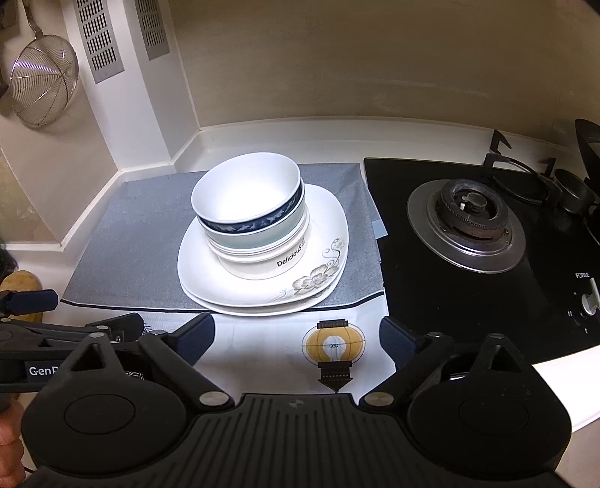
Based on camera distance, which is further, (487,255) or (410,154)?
(410,154)

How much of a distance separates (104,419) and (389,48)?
607 millimetres

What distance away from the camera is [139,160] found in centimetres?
49.6

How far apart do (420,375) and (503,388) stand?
0.02 metres

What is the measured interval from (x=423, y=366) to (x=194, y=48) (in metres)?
0.63

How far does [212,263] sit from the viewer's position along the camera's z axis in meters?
0.32

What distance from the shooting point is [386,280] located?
1.055 ft

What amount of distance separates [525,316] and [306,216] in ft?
1.00

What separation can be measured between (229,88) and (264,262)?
429 mm

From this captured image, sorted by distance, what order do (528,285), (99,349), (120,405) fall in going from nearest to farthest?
1. (120,405)
2. (99,349)
3. (528,285)

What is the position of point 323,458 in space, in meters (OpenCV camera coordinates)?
(0.005, 0.037, 0.041)

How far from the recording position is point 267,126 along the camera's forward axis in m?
0.56

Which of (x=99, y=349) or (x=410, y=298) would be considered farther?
(x=410, y=298)

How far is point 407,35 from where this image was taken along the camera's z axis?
1.265ft

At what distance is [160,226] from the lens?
1.433ft

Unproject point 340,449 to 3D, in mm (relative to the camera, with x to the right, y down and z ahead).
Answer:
(9, 37, 43)

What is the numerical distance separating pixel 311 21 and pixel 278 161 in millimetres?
342

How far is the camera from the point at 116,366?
0.204 feet

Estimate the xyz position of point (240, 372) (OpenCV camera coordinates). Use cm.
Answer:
(-5.5, 12.4, 26.7)

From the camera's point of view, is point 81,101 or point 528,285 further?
point 81,101

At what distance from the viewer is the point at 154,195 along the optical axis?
0.48m

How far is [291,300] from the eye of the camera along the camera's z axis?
0.29 meters

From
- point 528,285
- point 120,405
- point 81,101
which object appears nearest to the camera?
point 120,405
